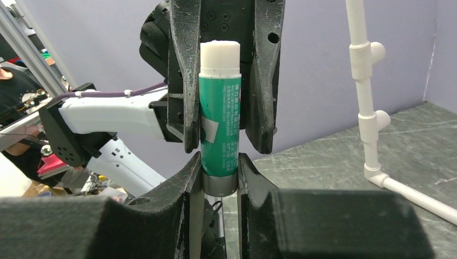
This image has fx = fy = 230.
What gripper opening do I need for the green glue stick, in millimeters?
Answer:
19mm
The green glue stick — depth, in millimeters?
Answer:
99mm
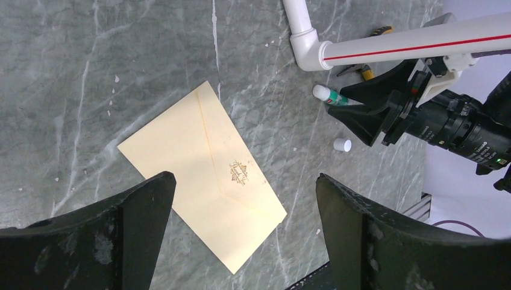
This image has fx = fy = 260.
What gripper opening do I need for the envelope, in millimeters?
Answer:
109mm
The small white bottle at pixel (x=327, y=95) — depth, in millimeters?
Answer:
369mm
